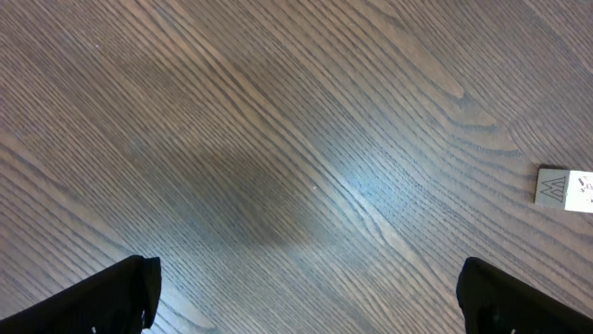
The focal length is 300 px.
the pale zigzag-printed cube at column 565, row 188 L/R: right
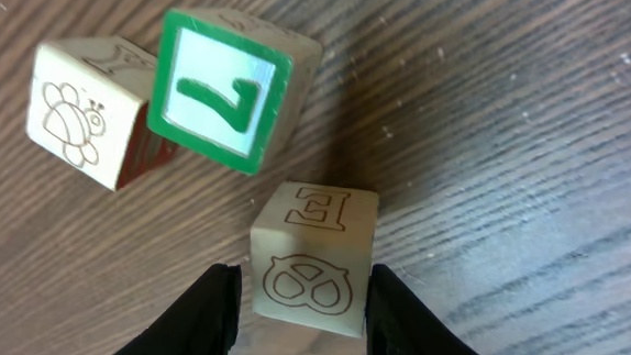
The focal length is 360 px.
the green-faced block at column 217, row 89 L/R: left
